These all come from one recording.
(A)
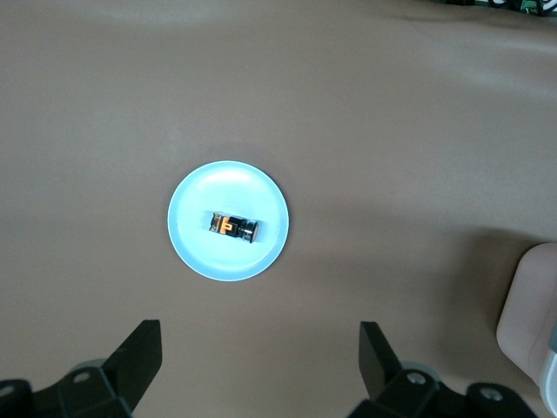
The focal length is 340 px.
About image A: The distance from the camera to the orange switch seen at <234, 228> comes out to 499 mm.
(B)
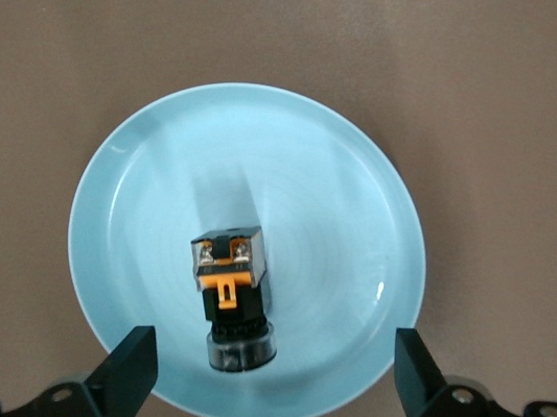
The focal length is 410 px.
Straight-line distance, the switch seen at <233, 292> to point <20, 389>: 183 mm.
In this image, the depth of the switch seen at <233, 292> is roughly 194 mm.
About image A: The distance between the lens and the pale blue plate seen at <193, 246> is 537 mm.
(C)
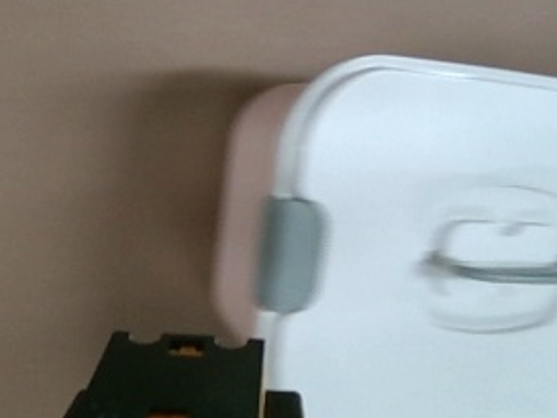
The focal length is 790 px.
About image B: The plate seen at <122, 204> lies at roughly 227 mm from the camera.
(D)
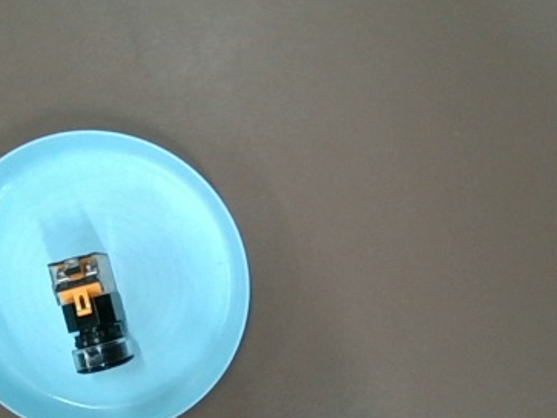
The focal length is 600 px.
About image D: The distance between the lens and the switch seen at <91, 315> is 325 mm.
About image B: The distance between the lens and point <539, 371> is 221 mm.
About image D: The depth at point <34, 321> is 355 mm.
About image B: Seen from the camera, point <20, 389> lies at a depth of 273 mm.
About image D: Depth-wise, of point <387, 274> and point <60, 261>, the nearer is point <60, 261>.
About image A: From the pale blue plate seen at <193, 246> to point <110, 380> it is 432 mm.
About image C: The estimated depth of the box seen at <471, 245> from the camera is 508 mm.
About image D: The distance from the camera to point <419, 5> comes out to 376 mm.
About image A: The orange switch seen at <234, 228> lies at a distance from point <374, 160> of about 240 mm.
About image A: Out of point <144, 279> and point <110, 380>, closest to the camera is point <110, 380>.
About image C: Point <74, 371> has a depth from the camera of 572 mm.
